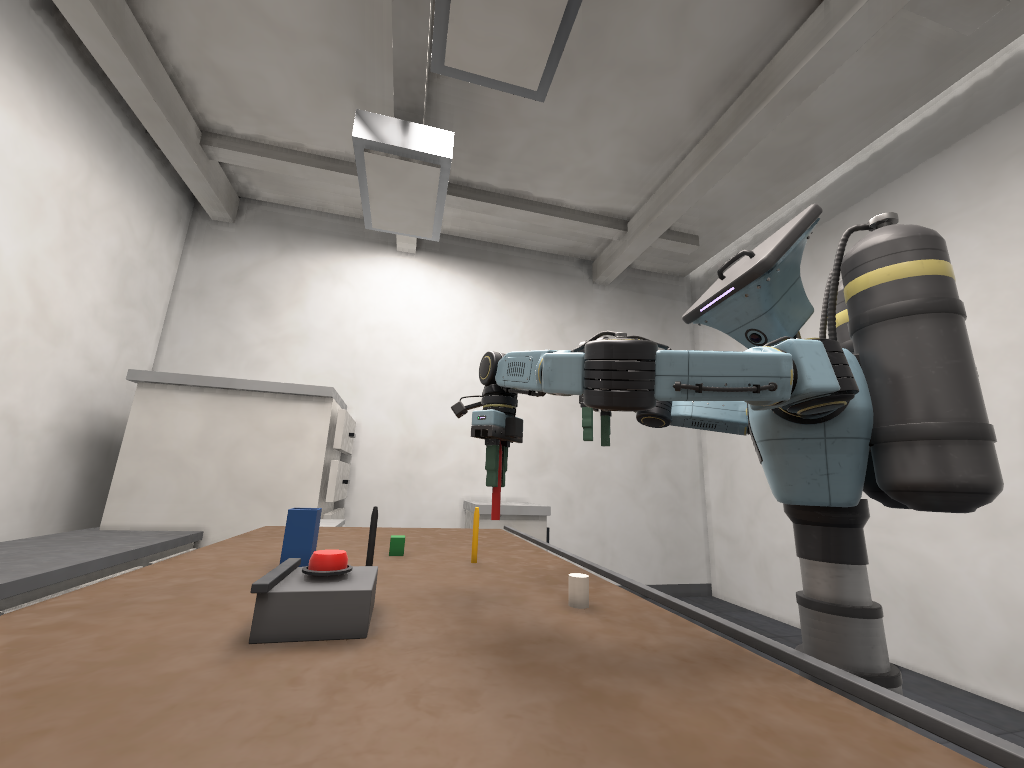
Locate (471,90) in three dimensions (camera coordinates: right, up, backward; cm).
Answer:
(-26.3, 190.8, -266.8)

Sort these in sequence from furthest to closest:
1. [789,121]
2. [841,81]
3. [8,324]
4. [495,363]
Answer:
1. [789,121]
2. [841,81]
3. [8,324]
4. [495,363]

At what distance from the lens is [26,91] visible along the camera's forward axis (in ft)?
6.81

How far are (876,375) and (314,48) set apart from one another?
3.20 m

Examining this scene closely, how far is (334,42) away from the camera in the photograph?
2.41 m

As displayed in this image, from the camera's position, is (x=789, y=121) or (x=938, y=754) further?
(x=789, y=121)

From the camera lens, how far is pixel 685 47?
2358mm

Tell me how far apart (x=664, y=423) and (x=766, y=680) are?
71.6 centimetres

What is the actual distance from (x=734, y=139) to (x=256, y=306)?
389.5cm

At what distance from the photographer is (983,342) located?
2.32 metres

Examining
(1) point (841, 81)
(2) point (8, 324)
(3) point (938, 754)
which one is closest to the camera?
(3) point (938, 754)

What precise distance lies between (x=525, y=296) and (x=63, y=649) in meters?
4.07

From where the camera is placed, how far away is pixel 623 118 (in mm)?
2826

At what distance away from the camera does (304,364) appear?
3597mm

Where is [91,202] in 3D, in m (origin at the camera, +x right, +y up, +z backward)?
(-2.607, 1.125, -2.545)

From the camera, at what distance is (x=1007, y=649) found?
2117 mm

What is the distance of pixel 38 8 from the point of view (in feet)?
6.88

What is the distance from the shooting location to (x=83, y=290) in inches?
100.41

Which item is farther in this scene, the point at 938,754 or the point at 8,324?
the point at 8,324

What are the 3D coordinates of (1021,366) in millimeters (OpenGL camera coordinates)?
(2690, 92, -2167)

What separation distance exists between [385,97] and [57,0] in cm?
155.4

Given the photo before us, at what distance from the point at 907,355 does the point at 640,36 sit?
2.53 m

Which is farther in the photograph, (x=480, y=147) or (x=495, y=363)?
(x=480, y=147)
